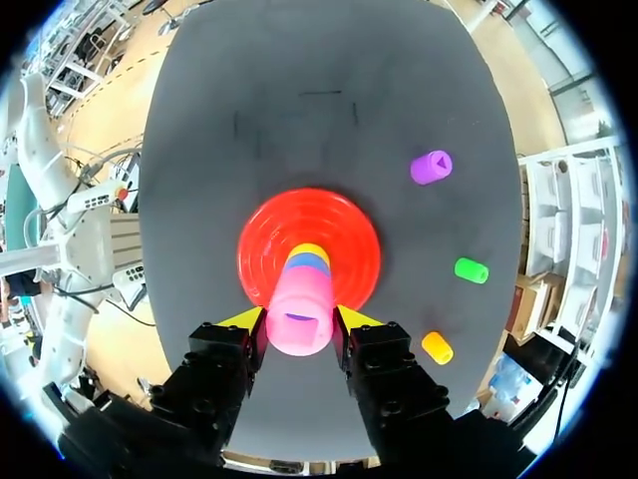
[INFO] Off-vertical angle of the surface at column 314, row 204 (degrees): 89
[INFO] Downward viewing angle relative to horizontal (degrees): 83
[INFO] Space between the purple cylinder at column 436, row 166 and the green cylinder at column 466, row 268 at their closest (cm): 11.7
